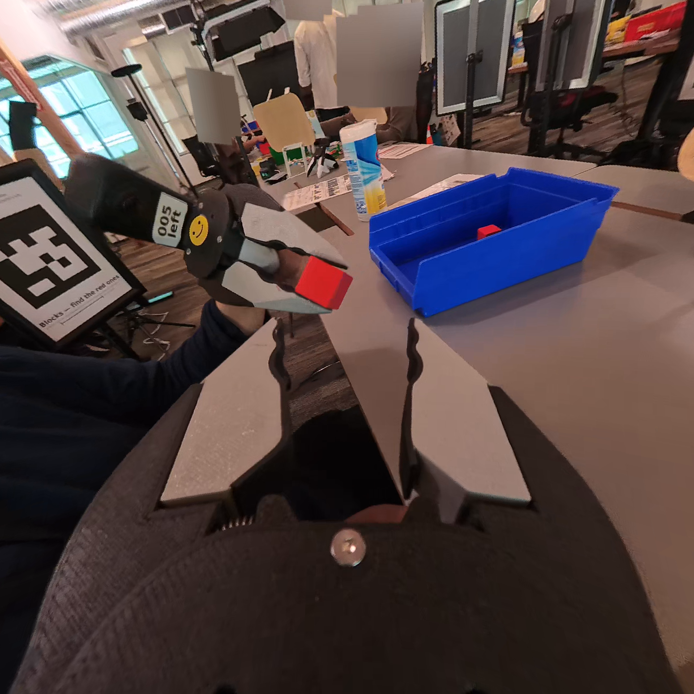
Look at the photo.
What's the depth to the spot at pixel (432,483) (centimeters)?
7

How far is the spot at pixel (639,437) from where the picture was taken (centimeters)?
26

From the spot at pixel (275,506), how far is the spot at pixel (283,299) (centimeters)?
17

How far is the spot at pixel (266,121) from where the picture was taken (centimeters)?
157

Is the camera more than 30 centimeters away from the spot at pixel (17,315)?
yes

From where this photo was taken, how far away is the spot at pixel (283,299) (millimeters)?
211

